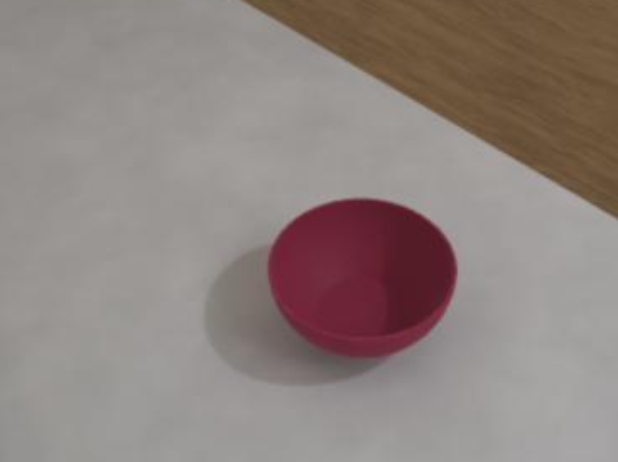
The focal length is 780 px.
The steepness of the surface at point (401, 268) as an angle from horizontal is 47°.
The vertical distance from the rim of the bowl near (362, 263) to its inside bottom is 4.8 cm.
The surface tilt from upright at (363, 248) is 38°.
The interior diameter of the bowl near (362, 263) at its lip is 11.1 cm.
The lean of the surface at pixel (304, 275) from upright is 40°.
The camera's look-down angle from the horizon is 46°.
